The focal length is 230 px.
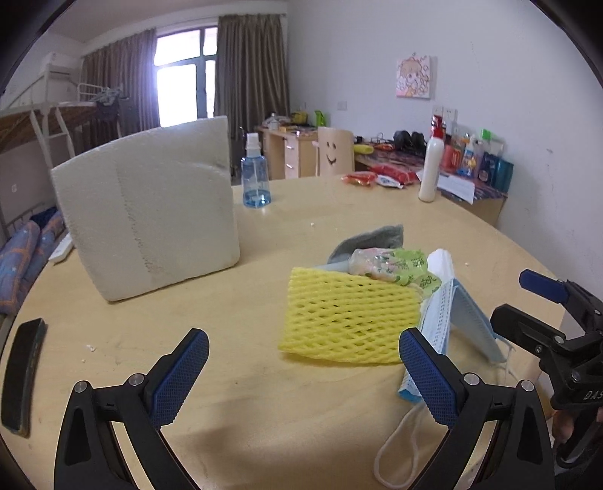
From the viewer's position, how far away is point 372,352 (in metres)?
0.152

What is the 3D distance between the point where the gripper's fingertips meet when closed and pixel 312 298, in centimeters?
4.2

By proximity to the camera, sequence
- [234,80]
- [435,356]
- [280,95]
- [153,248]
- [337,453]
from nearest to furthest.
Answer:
[435,356]
[337,453]
[153,248]
[234,80]
[280,95]

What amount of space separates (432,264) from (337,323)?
0.154 metres

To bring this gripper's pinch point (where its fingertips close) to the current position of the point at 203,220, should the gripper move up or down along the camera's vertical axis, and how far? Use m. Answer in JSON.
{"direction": "up", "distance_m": 0.075}

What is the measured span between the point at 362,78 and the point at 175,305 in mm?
2006

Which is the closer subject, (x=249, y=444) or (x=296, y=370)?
(x=249, y=444)

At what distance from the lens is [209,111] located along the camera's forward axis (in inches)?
108.56

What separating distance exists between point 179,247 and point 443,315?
0.232 metres

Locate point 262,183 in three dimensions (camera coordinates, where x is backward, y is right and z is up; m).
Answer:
(-0.380, -0.070, 0.135)

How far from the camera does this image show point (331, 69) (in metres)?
1.704

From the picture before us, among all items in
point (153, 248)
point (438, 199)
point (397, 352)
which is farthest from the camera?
point (438, 199)

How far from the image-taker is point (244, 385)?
0.143 m

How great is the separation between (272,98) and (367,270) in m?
3.642

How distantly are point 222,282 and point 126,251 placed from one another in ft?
0.351

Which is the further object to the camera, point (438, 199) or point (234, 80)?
point (234, 80)

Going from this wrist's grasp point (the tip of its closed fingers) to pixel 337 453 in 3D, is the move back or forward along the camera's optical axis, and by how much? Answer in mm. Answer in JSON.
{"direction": "back", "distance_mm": 26}

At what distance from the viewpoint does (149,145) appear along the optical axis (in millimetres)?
141

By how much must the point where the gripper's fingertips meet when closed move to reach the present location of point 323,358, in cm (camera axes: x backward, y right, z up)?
(-2.0, 1.4, -3.2)

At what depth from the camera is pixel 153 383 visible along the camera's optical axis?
0.062 meters

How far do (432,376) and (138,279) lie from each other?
0.840 ft

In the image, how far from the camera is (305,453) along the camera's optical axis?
10.5cm

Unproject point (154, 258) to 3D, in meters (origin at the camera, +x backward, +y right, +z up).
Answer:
(-0.196, -0.148, 0.005)

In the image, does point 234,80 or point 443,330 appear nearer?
point 443,330

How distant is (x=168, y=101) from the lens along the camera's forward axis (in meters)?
2.408

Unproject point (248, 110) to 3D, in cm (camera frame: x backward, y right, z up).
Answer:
(-282.4, -80.3, 224.4)

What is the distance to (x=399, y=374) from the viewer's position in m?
0.149
